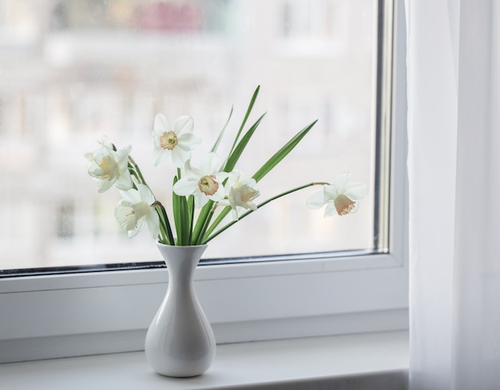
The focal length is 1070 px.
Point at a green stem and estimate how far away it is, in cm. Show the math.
Location: (262, 205)
Opposite edges: (201, 242), (329, 183)
Span in the image = √((329 - 201)² + (242 - 183)²) = 141 px
Physical span ≈ 17.9 cm
Distance from the camera = focal length × physical span / span in the image = 1070 × 17.9 / 141 = 135.8 cm
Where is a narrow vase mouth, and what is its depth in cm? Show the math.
Location: (181, 246)
Opposite edges: (156, 244), (208, 245)
Span in the image = √((208 - 156)² + (245 - 244)²) = 52 px
Physical span ≈ 6.4 cm
Distance from the camera = focal length × physical span / span in the image = 1070 × 6.4 / 52 = 131.7 cm
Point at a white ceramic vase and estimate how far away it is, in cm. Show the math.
Location: (180, 320)
Opposite edges: (180, 376), (181, 246)
Span in the image = √((181 - 180)² + (376 - 246)²) = 130 px
Physical span ≈ 16.2 cm
Distance from the camera = focal length × physical span / span in the image = 1070 × 16.2 / 130 = 133.3 cm
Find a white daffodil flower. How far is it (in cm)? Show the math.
Location: (339, 196)
Opposite edges: (307, 205), (367, 187)
Span in the image = √((367 - 307)² + (205 - 187)²) = 63 px
Physical span ≈ 7.7 cm
Distance from the camera = focal length × physical span / span in the image = 1070 × 7.7 / 63 = 130.8 cm
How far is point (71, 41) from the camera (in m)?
1.437
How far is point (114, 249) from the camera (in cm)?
148.0
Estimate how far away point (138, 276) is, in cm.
145.9
